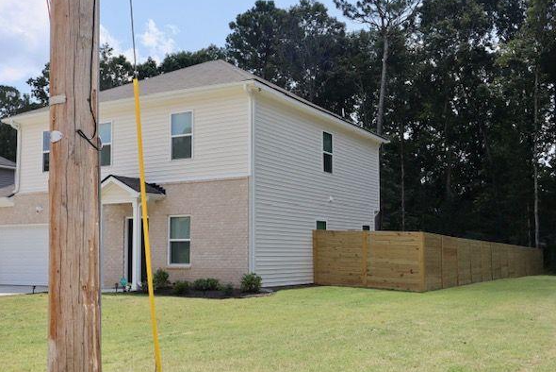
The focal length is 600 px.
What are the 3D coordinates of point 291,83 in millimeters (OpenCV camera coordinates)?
(981, -7329, 43158)

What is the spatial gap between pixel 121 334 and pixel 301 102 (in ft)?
36.0

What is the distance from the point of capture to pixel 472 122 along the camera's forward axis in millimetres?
39261

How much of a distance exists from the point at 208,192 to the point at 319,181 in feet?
14.2

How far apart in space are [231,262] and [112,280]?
4276 millimetres

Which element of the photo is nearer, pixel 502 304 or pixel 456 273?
pixel 502 304

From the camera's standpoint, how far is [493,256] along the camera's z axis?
24063 millimetres

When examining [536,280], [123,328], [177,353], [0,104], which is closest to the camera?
[177,353]

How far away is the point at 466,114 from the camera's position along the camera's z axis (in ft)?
129

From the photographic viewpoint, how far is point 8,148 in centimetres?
4533

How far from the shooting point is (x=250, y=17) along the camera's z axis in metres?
44.6

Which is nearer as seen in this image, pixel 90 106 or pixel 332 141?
pixel 90 106

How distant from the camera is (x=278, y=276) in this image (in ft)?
56.2

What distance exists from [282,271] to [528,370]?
37.7ft

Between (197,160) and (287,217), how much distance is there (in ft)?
10.2

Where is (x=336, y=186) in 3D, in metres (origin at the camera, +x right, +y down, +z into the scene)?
(2.03, 0.02, 20.68)

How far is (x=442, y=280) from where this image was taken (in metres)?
17.6

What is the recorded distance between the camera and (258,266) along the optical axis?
53.4 ft

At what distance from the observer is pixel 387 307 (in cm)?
1199

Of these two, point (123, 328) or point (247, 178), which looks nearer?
point (123, 328)

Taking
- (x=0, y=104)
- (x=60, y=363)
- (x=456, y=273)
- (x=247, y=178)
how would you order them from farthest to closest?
(x=0, y=104) → (x=456, y=273) → (x=247, y=178) → (x=60, y=363)

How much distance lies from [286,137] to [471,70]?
25096 millimetres

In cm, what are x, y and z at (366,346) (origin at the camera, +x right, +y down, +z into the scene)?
(108, 197, 735)
